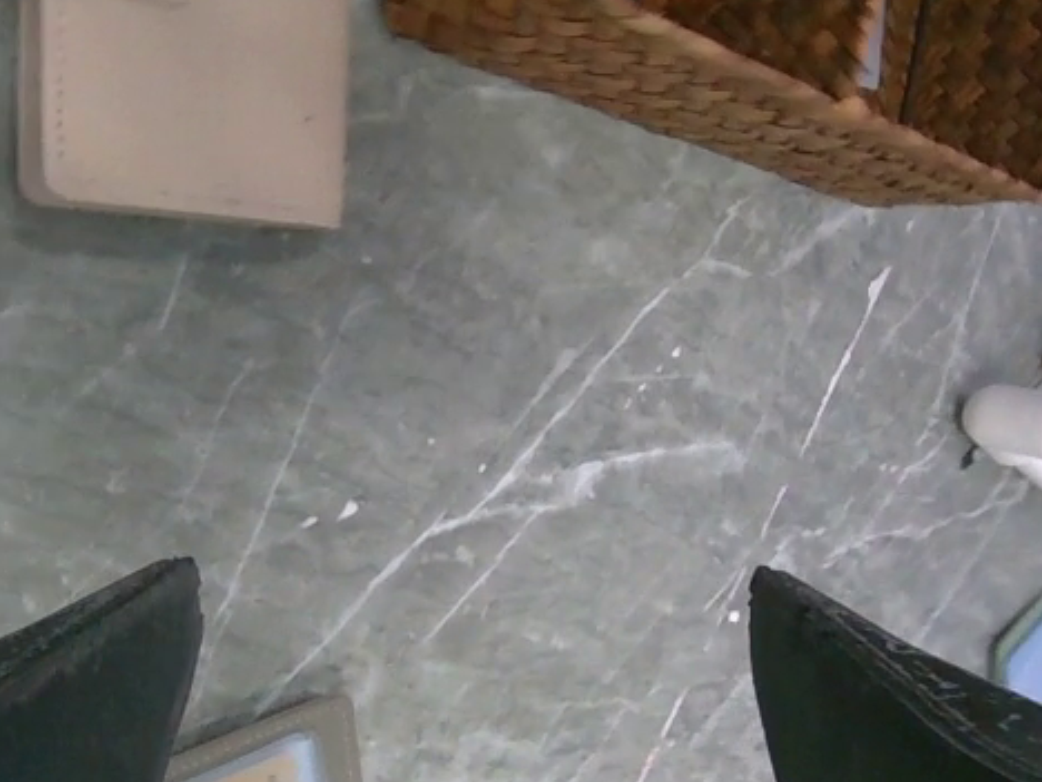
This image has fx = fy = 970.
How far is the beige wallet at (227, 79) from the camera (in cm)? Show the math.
Actual size ≈ 7.3 cm
Edge pixels: (18, 79), (346, 79)
Apparent size = 346 − 18 = 328 px
Depth = focal length × actual size ÷ apparent size = 970 × 7.3 ÷ 328 = 21.6 cm
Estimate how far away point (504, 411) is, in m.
0.31
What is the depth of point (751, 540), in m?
0.41
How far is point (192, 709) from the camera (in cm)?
26.3
